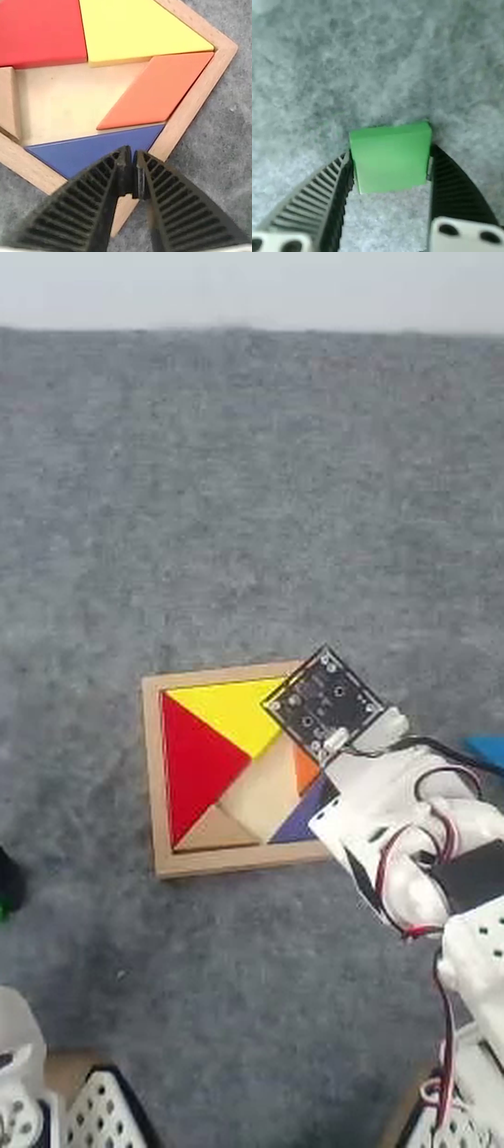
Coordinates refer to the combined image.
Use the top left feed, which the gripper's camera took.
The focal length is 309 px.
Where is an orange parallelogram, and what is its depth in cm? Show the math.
Pixel: (156, 90)
Edges: (137, 77), (175, 107)
Apparent size = sqrt((175 - 137)**2 + (107 - 77)**2) = 48 px
Real size ~ 2.5 cm
Depth = focal length * real size / apparent size = 309 * 2.5 / 48 = 16.1 cm
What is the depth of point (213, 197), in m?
0.168
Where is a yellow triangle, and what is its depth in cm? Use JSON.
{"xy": [126, 19], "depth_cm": 16.4}
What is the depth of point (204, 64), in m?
0.170
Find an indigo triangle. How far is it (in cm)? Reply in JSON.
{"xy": [91, 149], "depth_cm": 15.1}
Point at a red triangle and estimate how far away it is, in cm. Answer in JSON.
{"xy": [27, 25], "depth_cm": 15.2}
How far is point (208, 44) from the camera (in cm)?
17.2
